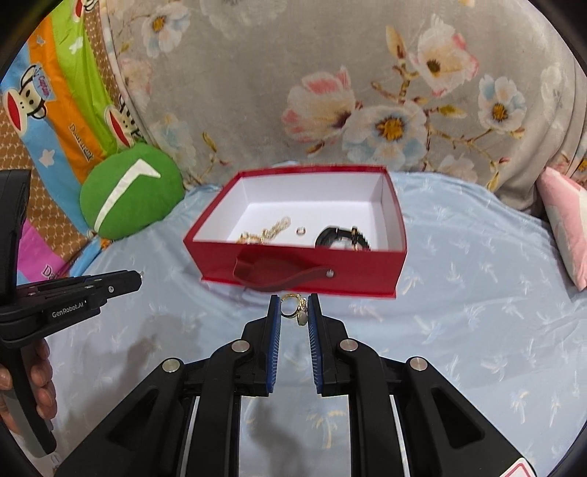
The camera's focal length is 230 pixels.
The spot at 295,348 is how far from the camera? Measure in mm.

That's 267 millimetres.

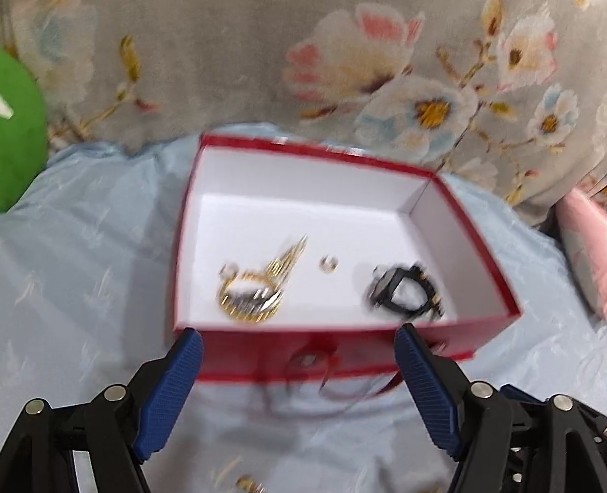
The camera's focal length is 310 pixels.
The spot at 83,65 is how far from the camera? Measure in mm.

That's 297 millimetres.

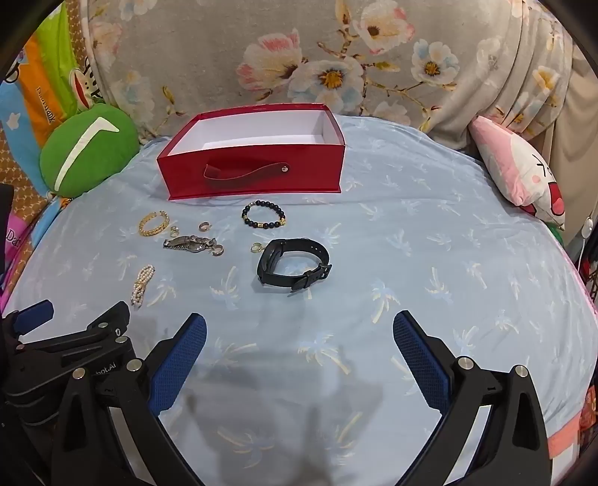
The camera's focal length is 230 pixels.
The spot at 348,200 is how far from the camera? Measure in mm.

That's 385 millimetres.

